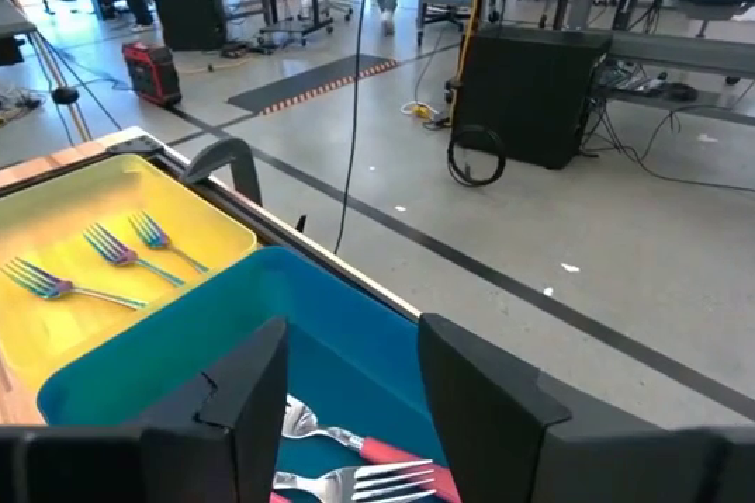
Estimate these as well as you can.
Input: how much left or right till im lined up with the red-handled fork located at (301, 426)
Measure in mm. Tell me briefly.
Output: I'd say 20 mm to the left.
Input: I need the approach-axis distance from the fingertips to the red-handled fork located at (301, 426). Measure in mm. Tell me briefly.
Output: 139 mm or so.
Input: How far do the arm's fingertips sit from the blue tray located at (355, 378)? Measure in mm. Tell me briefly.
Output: 224 mm in a straight line.
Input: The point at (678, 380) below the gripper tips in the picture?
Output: Yes.
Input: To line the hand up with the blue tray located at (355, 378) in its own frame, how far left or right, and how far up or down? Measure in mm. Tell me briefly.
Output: It's 17 mm to the right and 140 mm down.
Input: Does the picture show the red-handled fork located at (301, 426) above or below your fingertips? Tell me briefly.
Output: In the picture, the red-handled fork located at (301, 426) is below the fingertips.
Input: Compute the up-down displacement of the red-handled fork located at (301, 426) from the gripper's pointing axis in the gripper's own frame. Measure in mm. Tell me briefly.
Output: About 150 mm down.
